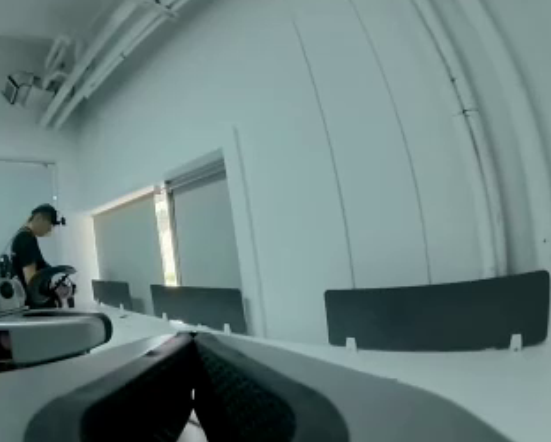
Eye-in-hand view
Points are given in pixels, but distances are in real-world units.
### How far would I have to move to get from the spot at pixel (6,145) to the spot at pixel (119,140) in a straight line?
1.4 metres.

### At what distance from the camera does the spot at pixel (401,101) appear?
1.1 metres.

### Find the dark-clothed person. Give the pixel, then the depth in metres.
(34,253), 1.3 metres

